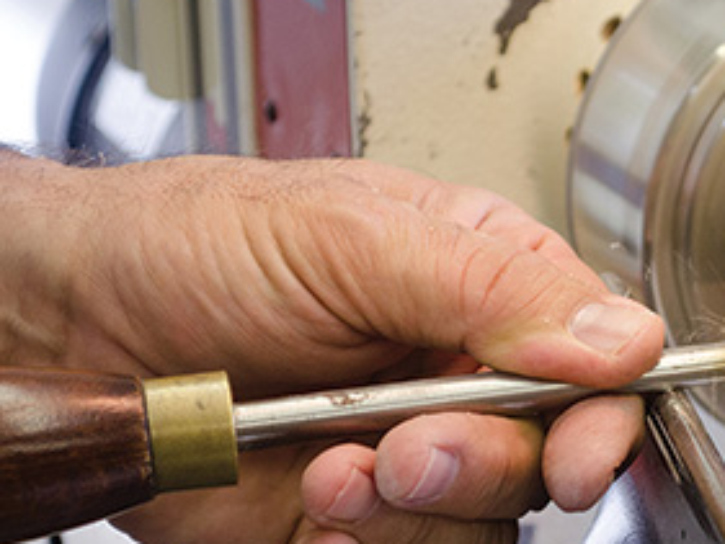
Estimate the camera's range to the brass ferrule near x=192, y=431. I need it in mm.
Approx. 427 millimetres.
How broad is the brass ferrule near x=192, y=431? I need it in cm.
Approx. 2.3 centimetres.
